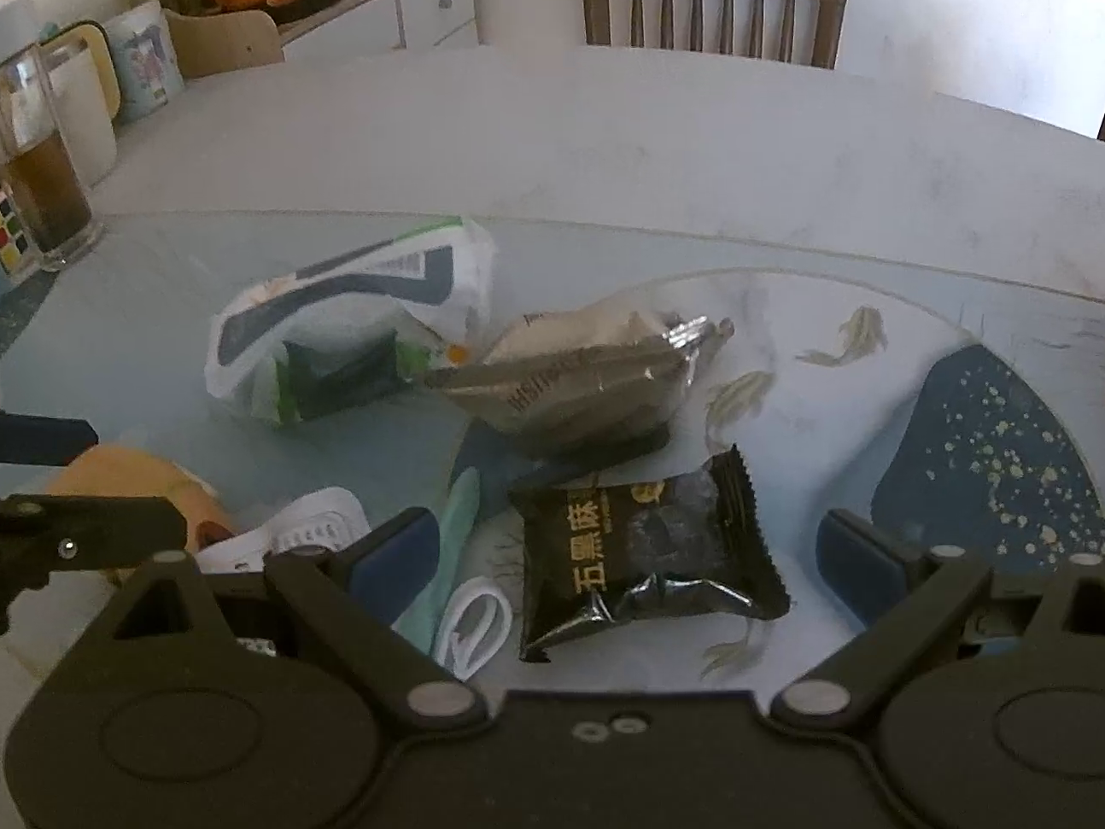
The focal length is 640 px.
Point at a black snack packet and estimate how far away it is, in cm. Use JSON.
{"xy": [613, 557], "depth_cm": 16.0}
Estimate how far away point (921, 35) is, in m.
0.978
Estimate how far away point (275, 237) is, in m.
0.322
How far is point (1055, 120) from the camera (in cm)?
101.1
